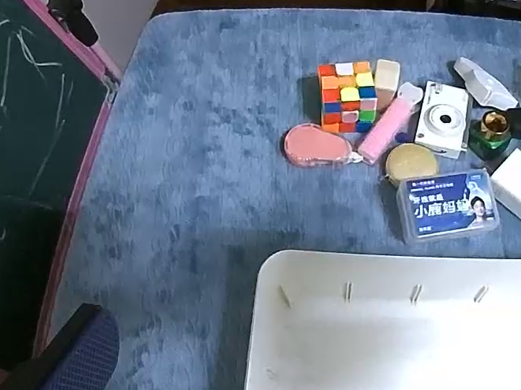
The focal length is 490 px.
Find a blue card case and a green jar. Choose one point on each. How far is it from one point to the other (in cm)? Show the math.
Blue card case: at (445, 205), depth ≈ 41.7 cm
Green jar: at (493, 132), depth ≈ 46.1 cm
Offset across the image ≈ 9.2 cm
Depth offset = 46.1 - 41.7 = 4.4 cm
Total distance = sqrt(offset across the image^2 + depth offset^2) = sqrt(9.2^2 + 4.4^2) = 10.2 cm
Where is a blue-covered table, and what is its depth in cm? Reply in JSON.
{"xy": [189, 148], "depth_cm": 49.8}
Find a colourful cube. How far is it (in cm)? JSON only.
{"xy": [347, 94], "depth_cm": 46.8}
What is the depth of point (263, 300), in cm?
33.7
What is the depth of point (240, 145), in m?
0.498
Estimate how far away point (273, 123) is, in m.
0.513
